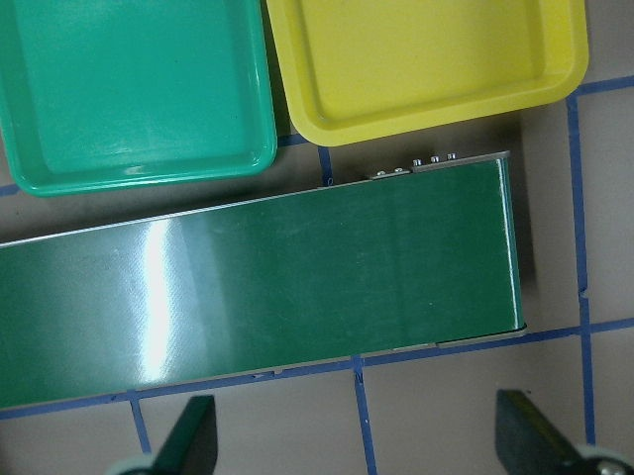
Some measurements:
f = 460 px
What's the camera's distance to the spot at pixel (66,195)?
a: 651mm b: 316mm c: 454mm
c
I need to know which of the spot at pixel (265,437) and the spot at pixel (416,173) is farther from the camera.
a: the spot at pixel (265,437) b: the spot at pixel (416,173)
a
Where along the depth axis is the spot at pixel (38,175), counting from the camera?
a: 620mm b: 437mm
b
